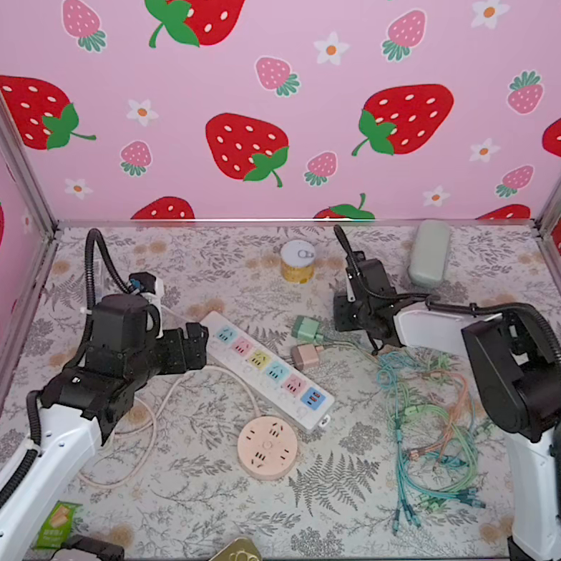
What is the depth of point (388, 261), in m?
1.17
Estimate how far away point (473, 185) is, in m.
1.20
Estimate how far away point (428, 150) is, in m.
1.12
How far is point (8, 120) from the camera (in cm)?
104.8
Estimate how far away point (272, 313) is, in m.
1.08
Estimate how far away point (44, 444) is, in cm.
50.8
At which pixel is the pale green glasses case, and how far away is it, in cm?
(430, 247), 116.2 cm
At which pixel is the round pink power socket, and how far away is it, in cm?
(267, 447), 87.3 cm
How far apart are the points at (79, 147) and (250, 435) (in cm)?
70.0
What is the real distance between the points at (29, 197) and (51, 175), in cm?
7.3
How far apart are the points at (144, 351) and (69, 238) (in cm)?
63.4
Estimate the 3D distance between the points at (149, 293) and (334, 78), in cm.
56.7
